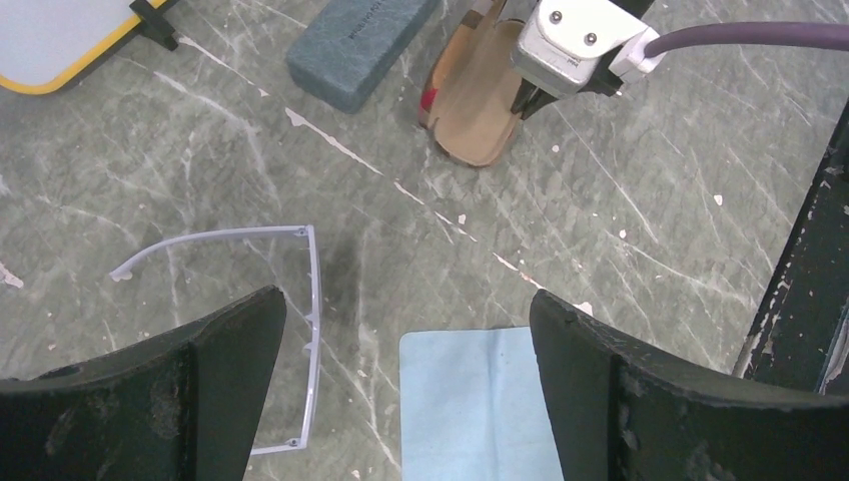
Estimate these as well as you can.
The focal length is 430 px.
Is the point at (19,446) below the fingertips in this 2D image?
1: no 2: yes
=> 2
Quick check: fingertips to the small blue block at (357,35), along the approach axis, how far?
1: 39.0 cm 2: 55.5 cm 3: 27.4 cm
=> 3
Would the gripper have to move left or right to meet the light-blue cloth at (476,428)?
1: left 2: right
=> 2
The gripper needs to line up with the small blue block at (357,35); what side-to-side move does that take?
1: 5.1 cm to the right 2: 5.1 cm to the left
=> 2
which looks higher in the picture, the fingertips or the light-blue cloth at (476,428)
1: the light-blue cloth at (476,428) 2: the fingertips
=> 2
